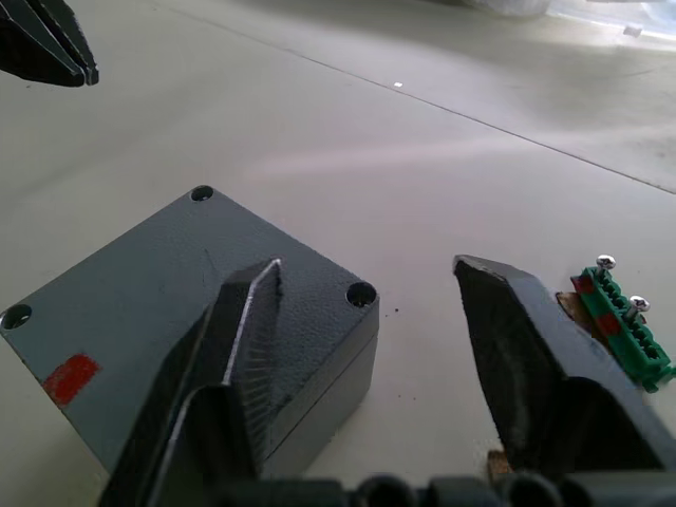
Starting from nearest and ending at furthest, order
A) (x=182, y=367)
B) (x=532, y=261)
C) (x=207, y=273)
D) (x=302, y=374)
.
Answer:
1. (x=182, y=367)
2. (x=302, y=374)
3. (x=207, y=273)
4. (x=532, y=261)

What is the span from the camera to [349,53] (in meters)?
0.33

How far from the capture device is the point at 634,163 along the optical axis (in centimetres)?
21.6

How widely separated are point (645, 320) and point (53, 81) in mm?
216

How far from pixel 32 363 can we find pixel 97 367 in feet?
0.05

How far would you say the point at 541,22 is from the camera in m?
0.34

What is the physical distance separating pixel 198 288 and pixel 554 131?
224 mm

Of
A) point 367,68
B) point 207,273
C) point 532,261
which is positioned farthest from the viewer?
point 367,68

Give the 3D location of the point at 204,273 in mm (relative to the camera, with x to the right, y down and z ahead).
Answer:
(-37, 6, 115)

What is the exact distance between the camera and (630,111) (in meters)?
0.25

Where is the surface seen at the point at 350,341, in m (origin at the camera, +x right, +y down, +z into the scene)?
(0.003, 0.022, 0.102)

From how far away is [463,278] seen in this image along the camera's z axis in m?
0.10

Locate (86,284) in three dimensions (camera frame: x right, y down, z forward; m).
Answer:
(-0.071, 0.009, 0.114)

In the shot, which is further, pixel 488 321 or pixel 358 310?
pixel 358 310

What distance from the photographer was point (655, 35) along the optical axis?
31.4 cm

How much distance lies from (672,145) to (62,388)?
29.5 centimetres

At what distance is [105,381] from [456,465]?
0.10 meters

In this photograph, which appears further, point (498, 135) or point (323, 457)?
point (498, 135)

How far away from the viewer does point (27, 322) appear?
107mm

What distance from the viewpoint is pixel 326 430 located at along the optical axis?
119 millimetres

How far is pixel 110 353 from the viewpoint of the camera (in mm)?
101

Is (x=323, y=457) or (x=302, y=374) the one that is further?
(x=323, y=457)

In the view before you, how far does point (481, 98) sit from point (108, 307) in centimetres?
25.2
